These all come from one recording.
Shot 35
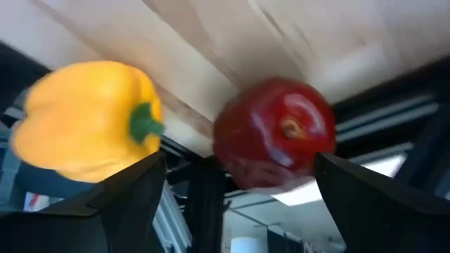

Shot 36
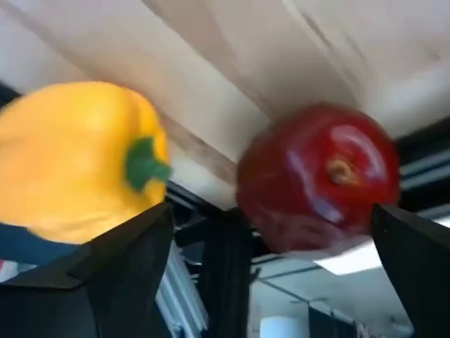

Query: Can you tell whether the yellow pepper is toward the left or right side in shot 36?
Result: Left.
